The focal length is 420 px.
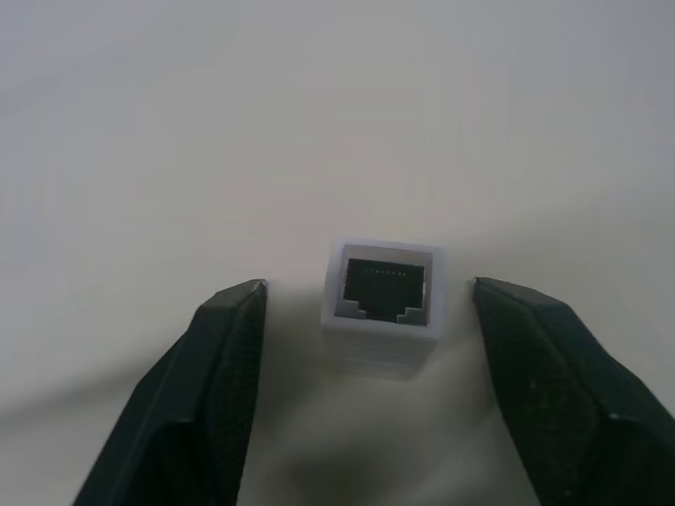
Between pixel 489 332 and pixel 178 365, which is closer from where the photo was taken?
pixel 178 365

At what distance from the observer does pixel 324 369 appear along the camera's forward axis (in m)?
0.096

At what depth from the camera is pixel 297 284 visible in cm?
10.3

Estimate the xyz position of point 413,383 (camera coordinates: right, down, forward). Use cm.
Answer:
(1.7, 2.9, 9.4)

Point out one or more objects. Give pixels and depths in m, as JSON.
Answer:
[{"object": "white coupler", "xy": [383, 306], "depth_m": 0.079}]

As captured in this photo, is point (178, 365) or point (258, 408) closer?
point (178, 365)

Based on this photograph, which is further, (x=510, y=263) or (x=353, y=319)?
(x=510, y=263)

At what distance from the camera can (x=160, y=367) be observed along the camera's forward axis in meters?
0.066

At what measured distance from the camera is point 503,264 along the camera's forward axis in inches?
4.11

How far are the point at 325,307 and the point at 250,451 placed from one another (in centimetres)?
3.7

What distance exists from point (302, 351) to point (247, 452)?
0.079ft

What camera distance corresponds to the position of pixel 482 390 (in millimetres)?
92

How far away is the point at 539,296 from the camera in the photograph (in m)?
0.084

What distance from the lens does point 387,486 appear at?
0.085 meters

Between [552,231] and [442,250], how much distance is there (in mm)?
30

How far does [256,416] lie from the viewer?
91 millimetres

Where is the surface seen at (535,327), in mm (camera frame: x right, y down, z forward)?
(35, 13, 73)

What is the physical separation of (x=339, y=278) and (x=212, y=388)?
31 millimetres
